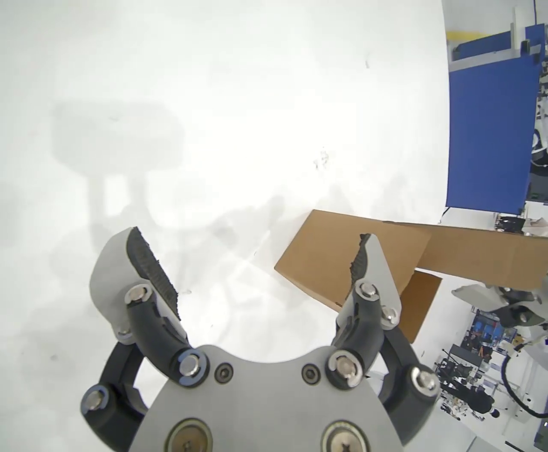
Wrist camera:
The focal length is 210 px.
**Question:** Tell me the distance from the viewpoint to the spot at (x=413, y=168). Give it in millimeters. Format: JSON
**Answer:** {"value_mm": 354}

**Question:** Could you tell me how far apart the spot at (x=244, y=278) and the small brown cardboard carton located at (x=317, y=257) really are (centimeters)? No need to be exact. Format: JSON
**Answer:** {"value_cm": 7}

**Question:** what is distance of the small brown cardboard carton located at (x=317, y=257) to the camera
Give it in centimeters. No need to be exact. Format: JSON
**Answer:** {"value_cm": 19}

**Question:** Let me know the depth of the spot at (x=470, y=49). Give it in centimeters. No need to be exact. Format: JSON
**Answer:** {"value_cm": 168}

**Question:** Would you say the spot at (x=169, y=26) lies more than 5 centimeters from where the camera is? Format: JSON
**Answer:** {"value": true}

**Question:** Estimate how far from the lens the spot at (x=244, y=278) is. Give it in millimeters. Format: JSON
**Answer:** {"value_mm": 198}

